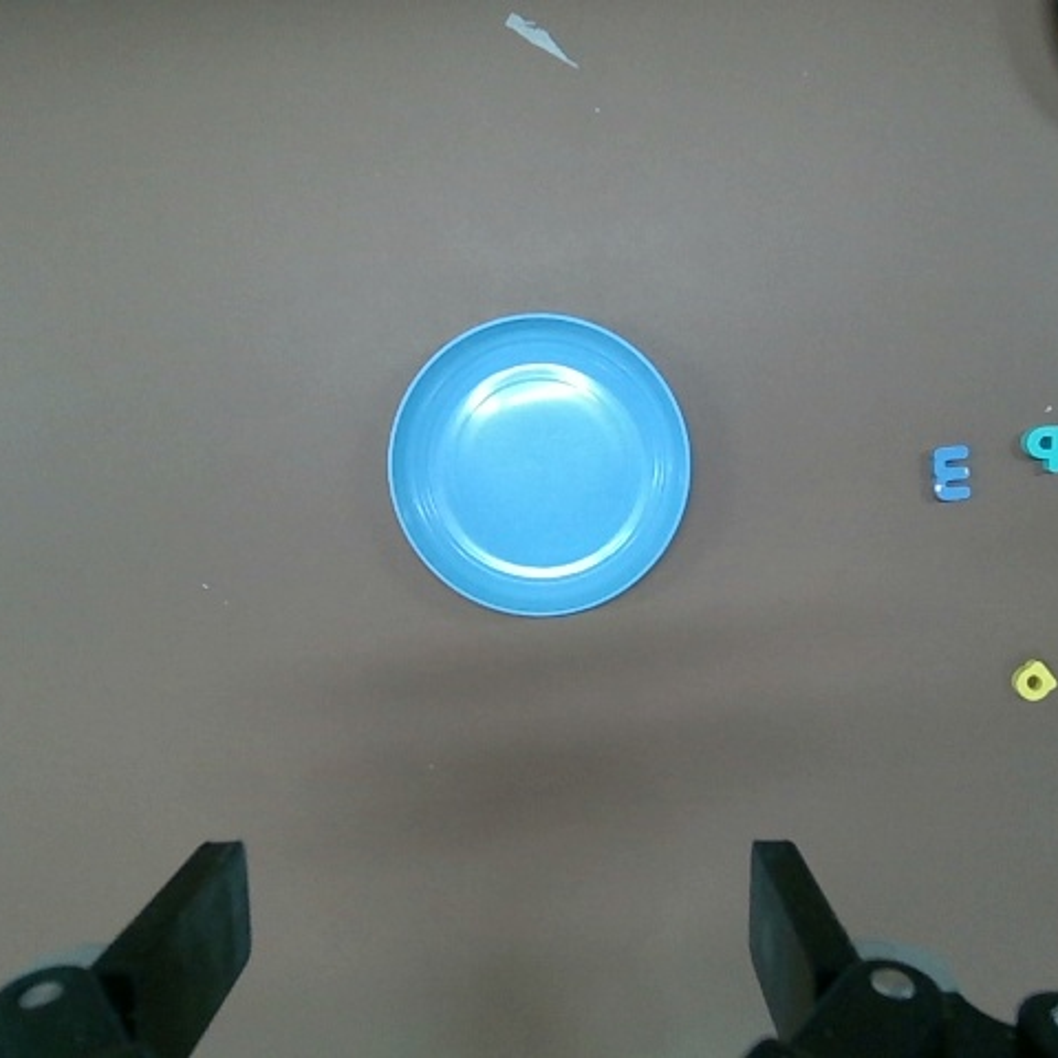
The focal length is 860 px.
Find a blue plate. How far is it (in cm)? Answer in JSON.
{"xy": [541, 450], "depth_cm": 57.5}
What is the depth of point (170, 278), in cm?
56.9
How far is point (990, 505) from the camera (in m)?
0.59
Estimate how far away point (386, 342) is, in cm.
57.4
